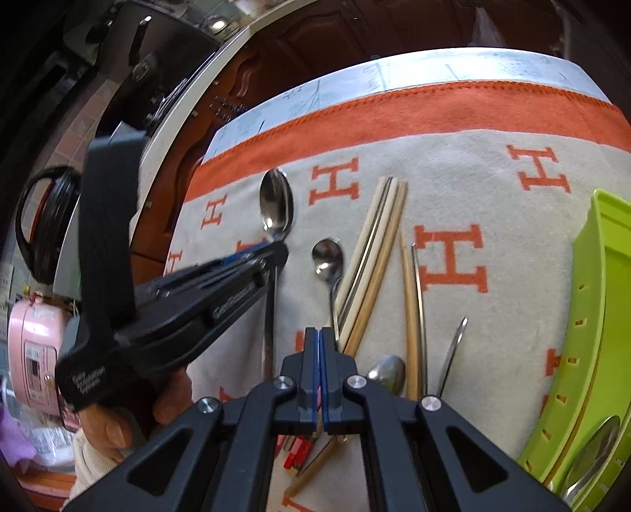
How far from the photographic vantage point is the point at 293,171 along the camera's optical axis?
22.7cm

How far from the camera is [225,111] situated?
476 millimetres

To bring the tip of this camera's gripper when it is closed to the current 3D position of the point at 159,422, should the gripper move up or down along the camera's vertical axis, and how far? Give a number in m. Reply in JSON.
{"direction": "down", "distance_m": 0.049}

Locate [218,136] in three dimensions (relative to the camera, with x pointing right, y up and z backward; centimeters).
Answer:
(-18.9, 26.1, -38.6)

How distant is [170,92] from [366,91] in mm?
668

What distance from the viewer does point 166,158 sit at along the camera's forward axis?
366 millimetres

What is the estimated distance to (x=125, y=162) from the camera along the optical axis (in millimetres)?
68

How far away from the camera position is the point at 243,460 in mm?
45

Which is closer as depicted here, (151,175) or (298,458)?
(298,458)

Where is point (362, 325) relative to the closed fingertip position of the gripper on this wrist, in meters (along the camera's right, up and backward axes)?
(0.028, 0.002, -0.021)

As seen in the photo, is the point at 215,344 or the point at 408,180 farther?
the point at 215,344

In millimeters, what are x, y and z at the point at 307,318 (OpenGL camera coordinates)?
(-6, -35, -176)

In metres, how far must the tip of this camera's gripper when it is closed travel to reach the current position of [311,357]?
0.029

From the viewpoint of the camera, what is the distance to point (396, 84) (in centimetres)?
19.8

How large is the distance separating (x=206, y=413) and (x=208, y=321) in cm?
4.2

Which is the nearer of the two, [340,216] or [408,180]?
[408,180]

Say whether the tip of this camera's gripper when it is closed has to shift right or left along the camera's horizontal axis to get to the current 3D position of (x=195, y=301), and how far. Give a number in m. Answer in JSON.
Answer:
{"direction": "left", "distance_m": 0.049}

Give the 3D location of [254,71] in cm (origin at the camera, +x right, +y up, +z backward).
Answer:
(-19.1, 62.7, -54.1)

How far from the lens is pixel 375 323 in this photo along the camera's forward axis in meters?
0.149

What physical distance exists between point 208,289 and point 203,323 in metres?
0.016

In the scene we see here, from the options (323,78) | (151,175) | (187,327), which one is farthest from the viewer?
(151,175)

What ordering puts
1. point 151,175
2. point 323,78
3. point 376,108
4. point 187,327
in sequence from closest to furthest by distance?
point 187,327, point 376,108, point 323,78, point 151,175

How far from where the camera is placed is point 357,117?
205 mm

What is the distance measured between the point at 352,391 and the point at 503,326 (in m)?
0.101

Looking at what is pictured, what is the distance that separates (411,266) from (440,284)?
2.2 cm

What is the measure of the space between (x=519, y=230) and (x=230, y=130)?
1.449 feet

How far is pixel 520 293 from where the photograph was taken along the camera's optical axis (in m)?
0.105
